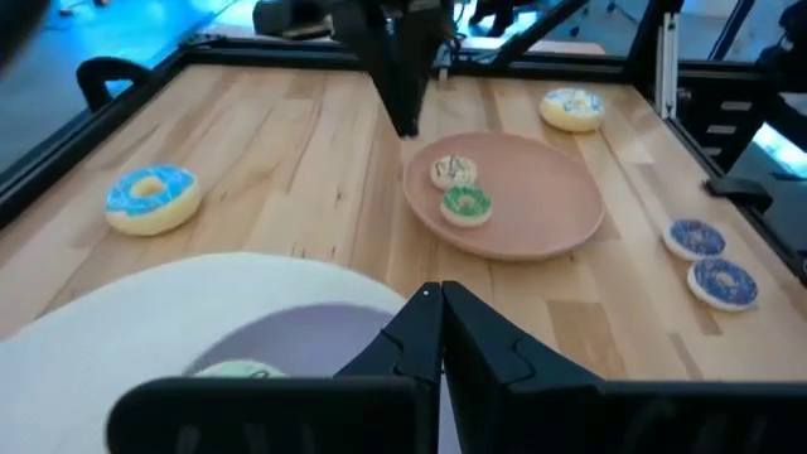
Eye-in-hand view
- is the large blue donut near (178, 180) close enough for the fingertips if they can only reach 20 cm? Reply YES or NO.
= NO.
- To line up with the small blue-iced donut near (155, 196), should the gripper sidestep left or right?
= left
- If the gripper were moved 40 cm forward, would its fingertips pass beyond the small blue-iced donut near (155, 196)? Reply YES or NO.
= YES.
